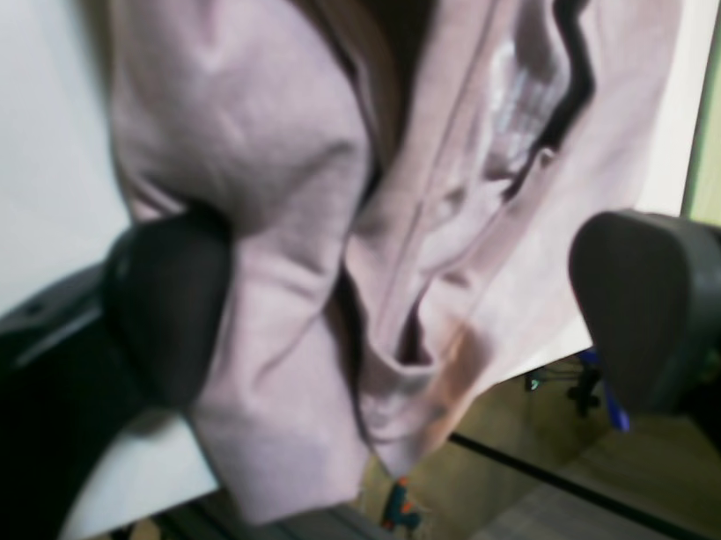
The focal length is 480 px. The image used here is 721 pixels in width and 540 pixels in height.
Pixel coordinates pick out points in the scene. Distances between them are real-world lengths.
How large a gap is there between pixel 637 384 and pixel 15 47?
0.113m

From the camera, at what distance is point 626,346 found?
7.3cm

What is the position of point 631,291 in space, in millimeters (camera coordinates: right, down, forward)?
(43, 3, 71)

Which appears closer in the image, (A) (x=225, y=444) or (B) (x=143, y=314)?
(B) (x=143, y=314)

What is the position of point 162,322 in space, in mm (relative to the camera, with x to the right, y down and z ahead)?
(-30, 8, 78)

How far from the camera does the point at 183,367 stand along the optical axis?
84mm

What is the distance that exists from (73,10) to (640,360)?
0.110 m

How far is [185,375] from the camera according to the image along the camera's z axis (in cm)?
8.5

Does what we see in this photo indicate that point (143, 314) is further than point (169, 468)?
No

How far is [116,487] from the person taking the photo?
10.9 centimetres

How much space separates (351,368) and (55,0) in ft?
0.323

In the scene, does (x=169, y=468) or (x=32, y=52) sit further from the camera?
(x=169, y=468)

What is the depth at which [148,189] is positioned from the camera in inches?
3.96

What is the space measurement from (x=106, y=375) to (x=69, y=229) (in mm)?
35

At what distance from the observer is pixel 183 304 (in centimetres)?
8.3

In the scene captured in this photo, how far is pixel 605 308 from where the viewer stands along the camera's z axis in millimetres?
78

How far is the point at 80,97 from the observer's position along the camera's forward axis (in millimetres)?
90

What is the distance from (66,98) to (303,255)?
0.052 metres

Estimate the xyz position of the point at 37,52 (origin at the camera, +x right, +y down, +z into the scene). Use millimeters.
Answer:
(-53, -36, 85)

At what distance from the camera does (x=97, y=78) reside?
0.091 metres

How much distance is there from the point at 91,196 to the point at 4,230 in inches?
0.56
